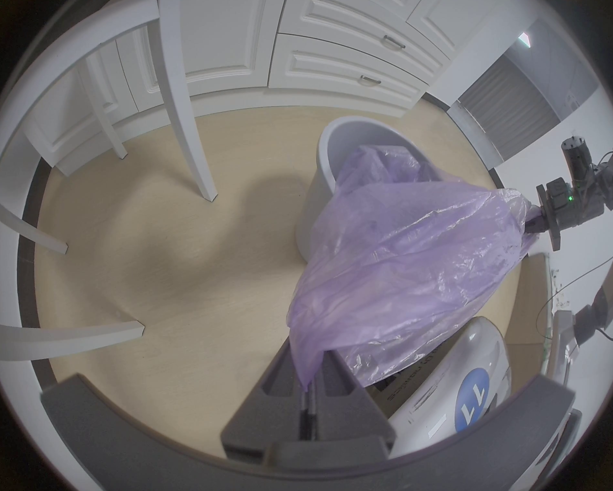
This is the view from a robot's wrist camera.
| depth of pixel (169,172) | 33.9 cm |
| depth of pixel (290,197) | 40.6 cm |
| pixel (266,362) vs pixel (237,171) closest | pixel (266,362) |
